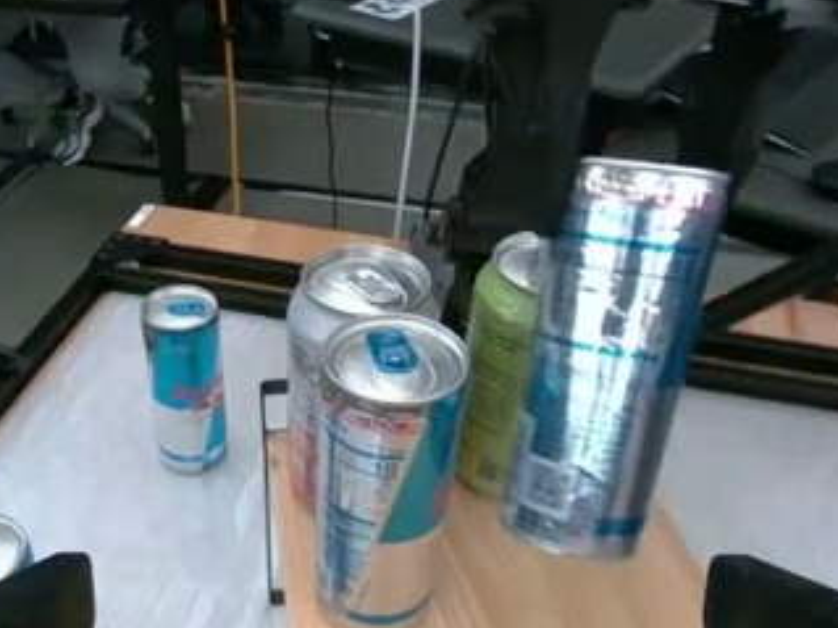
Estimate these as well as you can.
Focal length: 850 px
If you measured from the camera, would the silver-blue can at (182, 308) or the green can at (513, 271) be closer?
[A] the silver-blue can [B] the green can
B

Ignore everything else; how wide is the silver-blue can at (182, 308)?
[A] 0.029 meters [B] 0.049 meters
B

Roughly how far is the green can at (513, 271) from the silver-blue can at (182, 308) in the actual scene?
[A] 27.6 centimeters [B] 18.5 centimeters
A

